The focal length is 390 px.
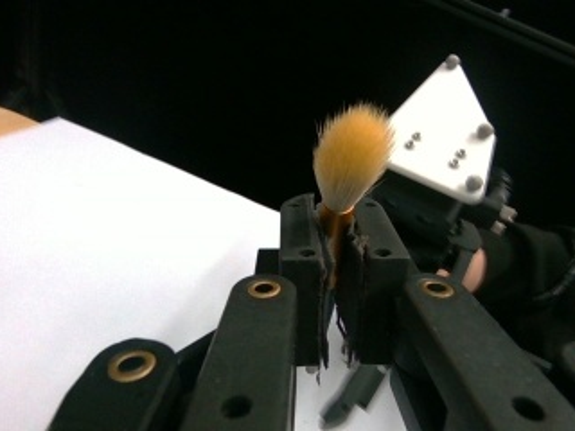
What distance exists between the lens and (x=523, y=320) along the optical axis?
366 mm

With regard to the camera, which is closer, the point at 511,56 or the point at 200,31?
the point at 511,56

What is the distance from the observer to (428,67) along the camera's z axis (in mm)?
906

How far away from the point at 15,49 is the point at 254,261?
1.24 meters

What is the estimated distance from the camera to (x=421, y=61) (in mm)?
905

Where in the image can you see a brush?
[351, 157]

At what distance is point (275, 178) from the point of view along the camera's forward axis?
1.13 meters

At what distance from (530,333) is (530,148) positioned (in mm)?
710

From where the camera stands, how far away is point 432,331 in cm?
6.1

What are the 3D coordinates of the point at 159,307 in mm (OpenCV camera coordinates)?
(-106, 77, 323)

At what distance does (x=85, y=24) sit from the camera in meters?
1.11

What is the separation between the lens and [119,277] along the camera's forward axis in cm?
33.4

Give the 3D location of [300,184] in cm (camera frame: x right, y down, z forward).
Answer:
(3.8, -8.9, 111.0)

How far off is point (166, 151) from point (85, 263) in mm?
937

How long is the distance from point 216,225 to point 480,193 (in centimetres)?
32.2

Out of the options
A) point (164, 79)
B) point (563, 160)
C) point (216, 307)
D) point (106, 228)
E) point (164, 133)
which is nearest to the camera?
point (216, 307)

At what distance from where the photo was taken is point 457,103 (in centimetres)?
19.6

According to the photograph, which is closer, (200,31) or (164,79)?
(200,31)
